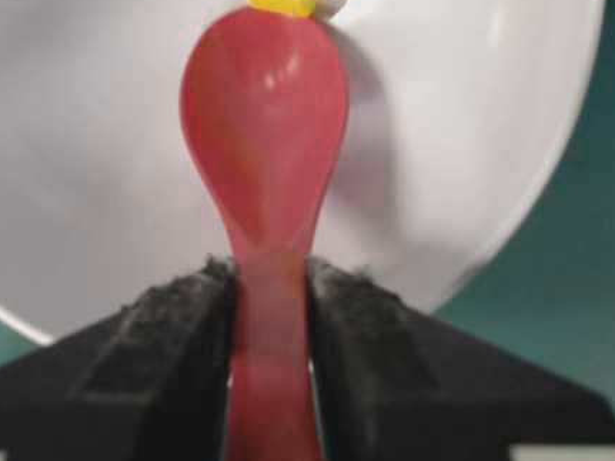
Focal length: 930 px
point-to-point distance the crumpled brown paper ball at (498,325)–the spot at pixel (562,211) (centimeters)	No crumpled brown paper ball in view
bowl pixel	(36,102)
